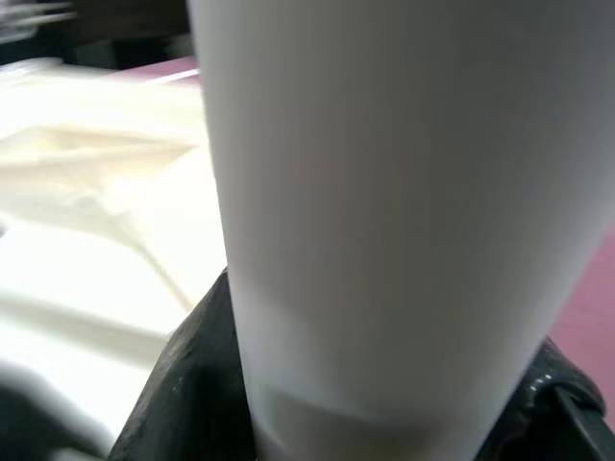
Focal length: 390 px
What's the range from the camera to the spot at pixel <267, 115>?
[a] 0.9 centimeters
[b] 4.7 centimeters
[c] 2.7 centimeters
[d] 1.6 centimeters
b
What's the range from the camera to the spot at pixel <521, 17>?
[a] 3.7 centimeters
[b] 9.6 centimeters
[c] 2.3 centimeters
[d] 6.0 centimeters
a
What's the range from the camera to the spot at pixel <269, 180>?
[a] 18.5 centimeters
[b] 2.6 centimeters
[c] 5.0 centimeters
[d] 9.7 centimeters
c
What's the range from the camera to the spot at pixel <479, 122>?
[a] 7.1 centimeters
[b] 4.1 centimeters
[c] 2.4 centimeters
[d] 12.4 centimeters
b
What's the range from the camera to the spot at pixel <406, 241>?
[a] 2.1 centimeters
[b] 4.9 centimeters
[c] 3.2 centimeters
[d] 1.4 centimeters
b
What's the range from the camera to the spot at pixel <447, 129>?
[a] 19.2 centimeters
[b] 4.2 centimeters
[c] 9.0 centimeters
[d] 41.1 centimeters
b
